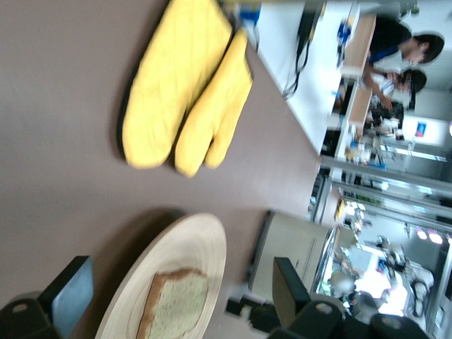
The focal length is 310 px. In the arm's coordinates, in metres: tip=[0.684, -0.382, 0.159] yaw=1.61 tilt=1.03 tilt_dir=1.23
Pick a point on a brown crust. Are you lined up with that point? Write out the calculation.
Brown crust: at (178, 274)
Going straight down, the gripper lands at: (17, 195)
Error right in the picture ~ 0.178 m
Error up in the picture ~ -0.224 m
Picture right, in the arm's axes = (cos(yaw), sin(yaw)) = (cos(1.61), sin(1.61)) = (-0.039, 0.999)
Picture up, in the arm's axes = (-sin(yaw), cos(yaw)) = (-0.999, -0.039)
Move = error right * picture right + error up * picture up = 0.178 * (-0.039, 0.999) + (-0.224) * (-0.999, -0.039) = (0.217, 0.187) m
Goal = tip + move = (0.684, -0.382) + (0.217, 0.187) = (0.901, -0.195) m
Distance to move = sqrt(0.217**2 + 0.187**2) = 0.286 m
Lined up (within 0.02 m)? 0.286 >= 0.02, so no
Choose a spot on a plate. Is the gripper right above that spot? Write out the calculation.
Plate: at (193, 242)
Going straight down, the gripper lands at: (17, 195)
Error right in the picture ~ 0.219 m
Error up in the picture ~ -0.193 m
Picture right, in the arm's axes = (cos(yaw), sin(yaw)) = (cos(1.61), sin(1.61)) = (-0.039, 0.999)
Picture up, in the arm's axes = (-sin(yaw), cos(yaw)) = (-0.999, -0.039)
Move = error right * picture right + error up * picture up = 0.219 * (-0.039, 0.999) + (-0.193) * (-0.999, -0.039) = (0.184, 0.226) m
Goal = tip + move = (0.684, -0.382) + (0.184, 0.226) = (0.868, -0.156) m
Distance to move = sqrt(0.184**2 + 0.226**2) = 0.291 m
Lined up (within 0.02 m)? 0.291 >= 0.02, so no
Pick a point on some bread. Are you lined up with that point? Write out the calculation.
Bread: at (177, 295)
Going straight down, the gripper lands at: (17, 195)
Error right in the picture ~ 0.169 m
Error up in the picture ~ -0.260 m
Picture right, in the arm's axes = (cos(yaw), sin(yaw)) = (cos(1.61), sin(1.61)) = (-0.039, 0.999)
Picture up, in the arm's axes = (-sin(yaw), cos(yaw)) = (-0.999, -0.039)
Move = error right * picture right + error up * picture up = 0.169 * (-0.039, 0.999) + (-0.260) * (-0.999, -0.039) = (0.253, 0.179) m
Goal = tip + move = (0.684, -0.382) + (0.253, 0.179) = (0.937, -0.203) m
Distance to move = sqrt(0.253**2 + 0.179**2) = 0.310 m
Lined up (within 0.02 m)? 0.310 >= 0.02, so no
